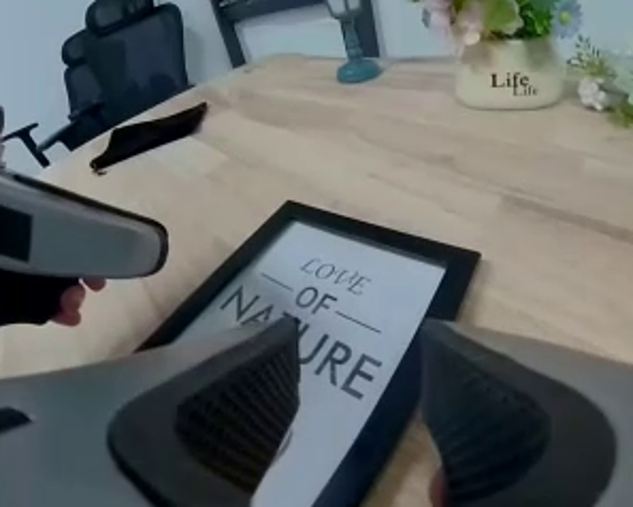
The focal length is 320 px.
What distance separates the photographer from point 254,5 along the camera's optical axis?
42.76 inches

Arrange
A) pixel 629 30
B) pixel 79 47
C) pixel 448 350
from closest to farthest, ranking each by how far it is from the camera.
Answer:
1. pixel 448 350
2. pixel 629 30
3. pixel 79 47

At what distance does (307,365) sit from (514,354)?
0.106 meters

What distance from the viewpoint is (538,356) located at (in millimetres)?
77

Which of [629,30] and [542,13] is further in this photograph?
[629,30]

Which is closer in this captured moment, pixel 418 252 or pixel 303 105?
pixel 418 252

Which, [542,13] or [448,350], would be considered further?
[542,13]

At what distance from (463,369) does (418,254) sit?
0.105 m

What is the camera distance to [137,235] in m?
0.138

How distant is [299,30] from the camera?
1.036 meters

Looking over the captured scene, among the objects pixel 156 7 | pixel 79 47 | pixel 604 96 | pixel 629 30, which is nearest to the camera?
pixel 604 96

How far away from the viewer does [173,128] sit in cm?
47.5

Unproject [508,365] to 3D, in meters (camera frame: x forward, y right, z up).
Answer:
(0.078, 0.049, -0.032)

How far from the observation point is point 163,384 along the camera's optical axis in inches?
2.49

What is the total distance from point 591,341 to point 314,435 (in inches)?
5.39

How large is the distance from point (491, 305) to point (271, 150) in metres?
0.283

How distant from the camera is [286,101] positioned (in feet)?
1.515

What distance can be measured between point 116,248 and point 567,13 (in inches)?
13.66

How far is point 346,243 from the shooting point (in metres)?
0.214

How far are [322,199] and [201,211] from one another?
12.2cm

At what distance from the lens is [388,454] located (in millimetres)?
126

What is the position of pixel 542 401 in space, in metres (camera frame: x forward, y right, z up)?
(0.061, 0.048, -0.035)

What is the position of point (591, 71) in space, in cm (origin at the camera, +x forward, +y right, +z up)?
(21.1, 27.1, 16.3)
